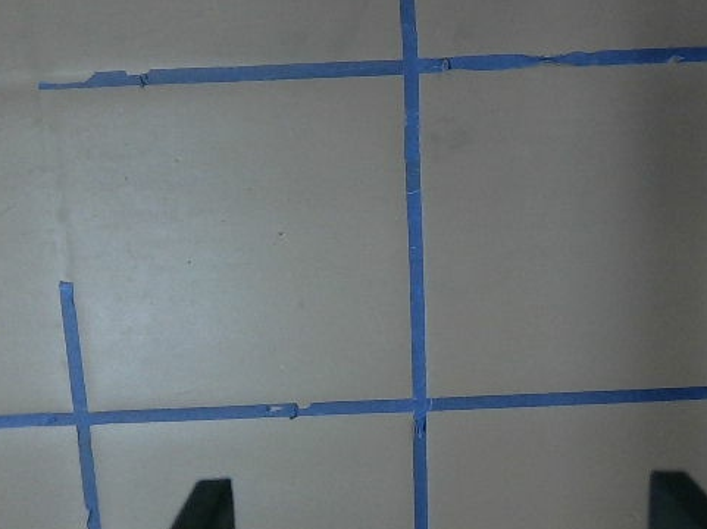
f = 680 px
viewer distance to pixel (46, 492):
52 cm
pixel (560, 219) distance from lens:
47 cm
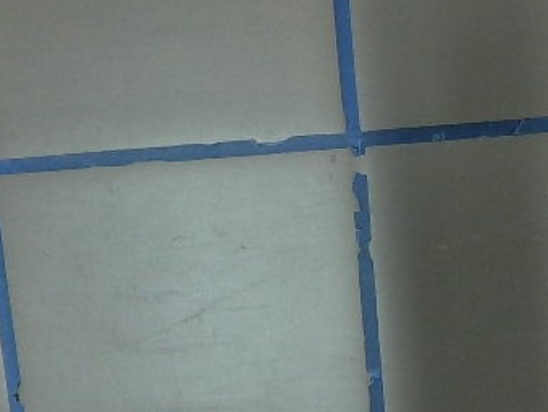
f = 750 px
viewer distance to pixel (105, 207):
51 cm
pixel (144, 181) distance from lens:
50 cm
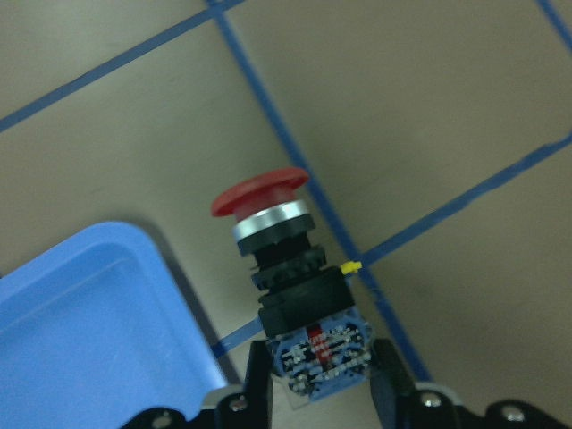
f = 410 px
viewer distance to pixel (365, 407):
28 cm
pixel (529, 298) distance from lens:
29 cm
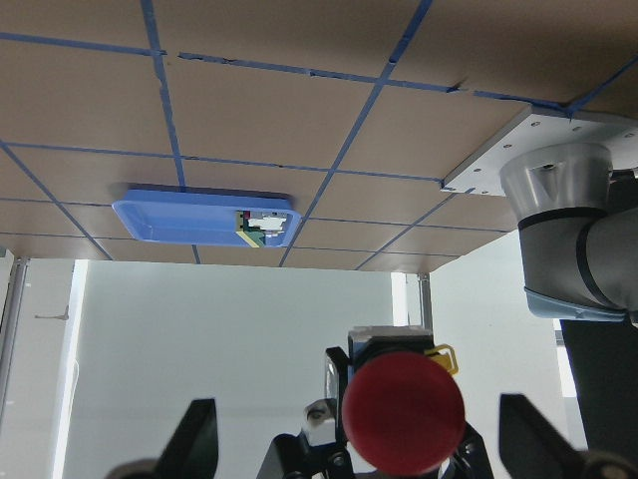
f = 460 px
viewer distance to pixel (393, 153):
68 cm
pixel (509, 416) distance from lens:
14 cm
